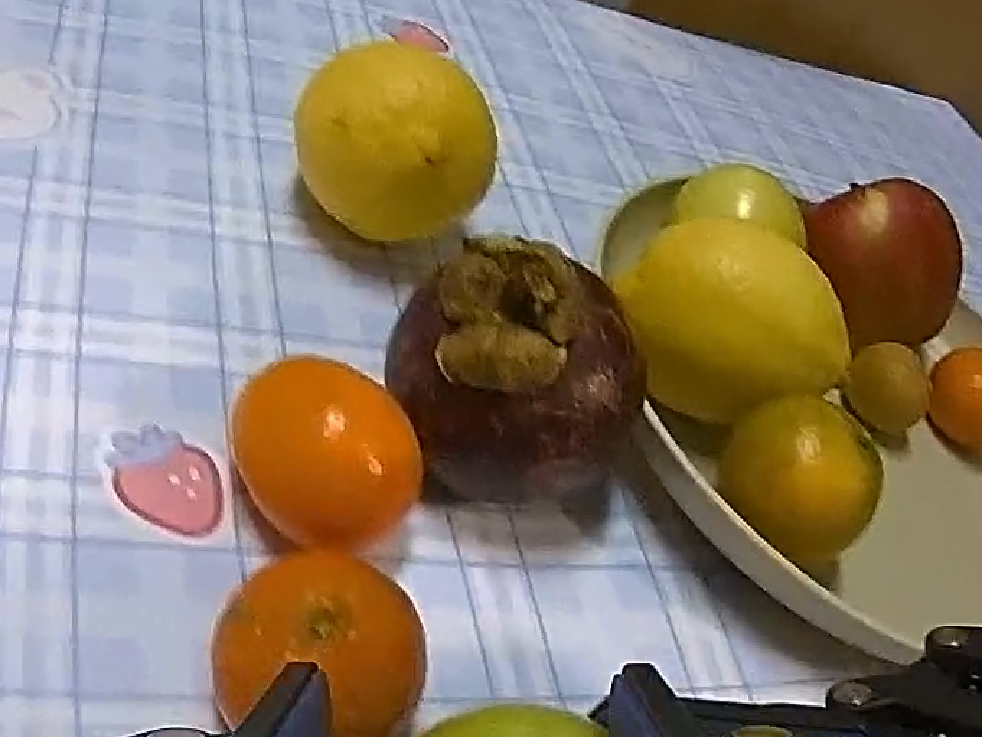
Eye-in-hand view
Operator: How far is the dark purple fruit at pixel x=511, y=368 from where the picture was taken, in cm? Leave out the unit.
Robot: 21.7
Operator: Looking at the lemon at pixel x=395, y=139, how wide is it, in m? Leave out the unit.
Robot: 0.054
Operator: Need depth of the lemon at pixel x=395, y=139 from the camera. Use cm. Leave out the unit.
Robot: 26.6
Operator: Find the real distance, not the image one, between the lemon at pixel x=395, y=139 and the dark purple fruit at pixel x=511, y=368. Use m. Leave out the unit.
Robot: 0.083
